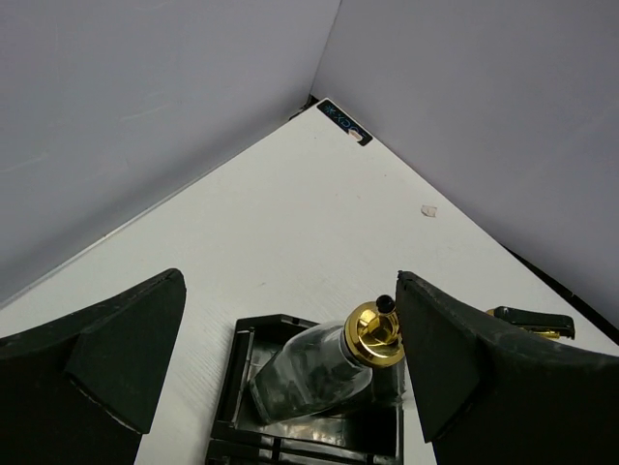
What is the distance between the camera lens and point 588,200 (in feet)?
1.740

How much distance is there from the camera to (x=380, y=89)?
0.613 meters

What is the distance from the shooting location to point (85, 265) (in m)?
0.434

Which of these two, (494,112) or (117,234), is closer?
(117,234)

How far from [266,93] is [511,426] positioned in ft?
1.891

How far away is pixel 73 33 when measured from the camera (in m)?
0.286

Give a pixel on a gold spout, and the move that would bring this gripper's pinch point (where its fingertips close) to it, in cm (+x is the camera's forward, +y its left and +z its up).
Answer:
(373, 336), offset (4.6, -4.2, -3.5)

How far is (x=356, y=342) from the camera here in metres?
0.196

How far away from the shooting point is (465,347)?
0.084 meters

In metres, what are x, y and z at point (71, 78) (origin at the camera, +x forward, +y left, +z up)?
(0.310, 0.191, 0.130)

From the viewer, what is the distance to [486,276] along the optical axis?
0.588m

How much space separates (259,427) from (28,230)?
1.024 ft

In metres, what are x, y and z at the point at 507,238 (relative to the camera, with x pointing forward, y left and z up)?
(0.648, -0.352, -0.004)

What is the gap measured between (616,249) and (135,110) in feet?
2.190

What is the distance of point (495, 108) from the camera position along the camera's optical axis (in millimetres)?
528

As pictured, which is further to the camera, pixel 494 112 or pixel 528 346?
pixel 494 112

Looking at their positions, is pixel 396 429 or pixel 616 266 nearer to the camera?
pixel 396 429

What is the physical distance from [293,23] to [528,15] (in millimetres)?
287
